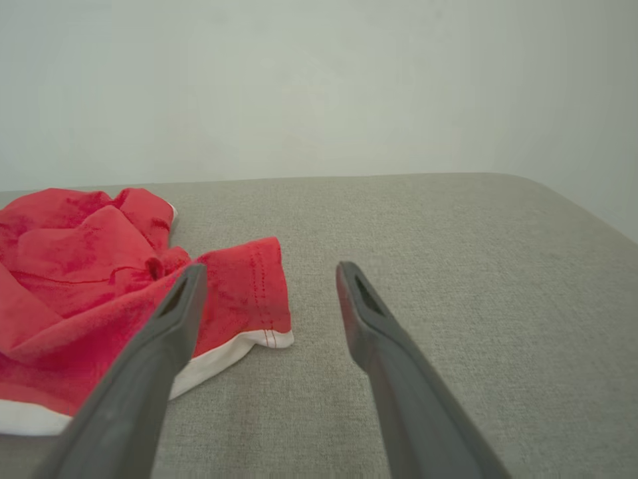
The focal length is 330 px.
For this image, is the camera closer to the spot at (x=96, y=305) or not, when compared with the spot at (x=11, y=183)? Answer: Yes
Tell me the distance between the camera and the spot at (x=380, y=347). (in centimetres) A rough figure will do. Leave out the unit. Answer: 8
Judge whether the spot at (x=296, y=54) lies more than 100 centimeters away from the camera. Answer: No
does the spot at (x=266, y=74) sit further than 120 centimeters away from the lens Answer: No
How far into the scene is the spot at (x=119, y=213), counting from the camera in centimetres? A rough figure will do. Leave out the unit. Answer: 26
